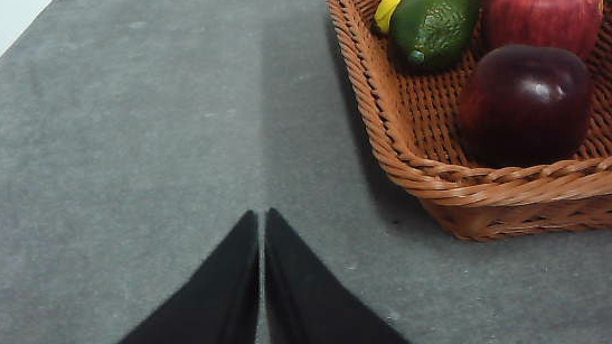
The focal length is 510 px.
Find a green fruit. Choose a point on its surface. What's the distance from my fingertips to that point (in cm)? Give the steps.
Where the fingertips would meet: at (266, 224), depth ≈ 12.3 cm
Green fruit: at (434, 20), depth ≈ 33.5 cm
Ahead = object depth - fingertip depth = 33.5 - 12.3 = 21.2 cm
Right of the fingertips ≈ 11.2 cm
Down from the fingertips ≈ -8.4 cm
Distance = sqrt(ahead^2 + right^2 + down^2) = sqrt(21.2^2 + 11.2^2 + (-8.4)^2) = 25.4 cm
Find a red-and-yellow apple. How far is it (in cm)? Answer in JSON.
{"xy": [543, 1], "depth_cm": 30.1}
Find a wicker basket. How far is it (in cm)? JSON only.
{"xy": [479, 202], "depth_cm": 20.2}
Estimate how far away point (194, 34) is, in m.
0.502
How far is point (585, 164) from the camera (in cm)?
20.1
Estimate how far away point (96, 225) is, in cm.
29.7
